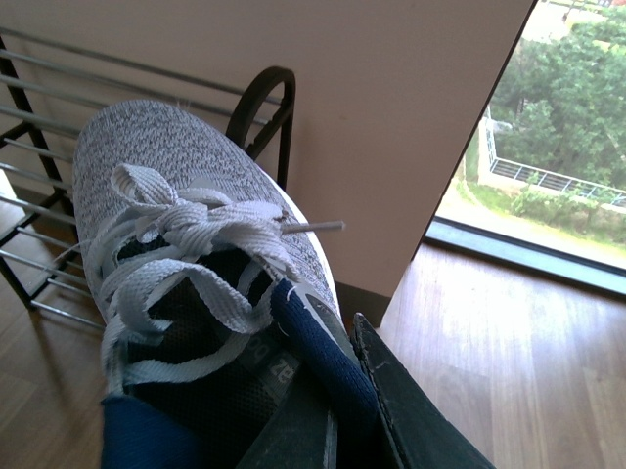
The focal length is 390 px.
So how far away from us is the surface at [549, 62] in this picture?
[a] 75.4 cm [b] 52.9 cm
a
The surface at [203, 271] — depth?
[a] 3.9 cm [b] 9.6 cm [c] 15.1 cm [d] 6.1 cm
b
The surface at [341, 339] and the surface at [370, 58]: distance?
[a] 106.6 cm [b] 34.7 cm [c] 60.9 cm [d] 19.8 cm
b
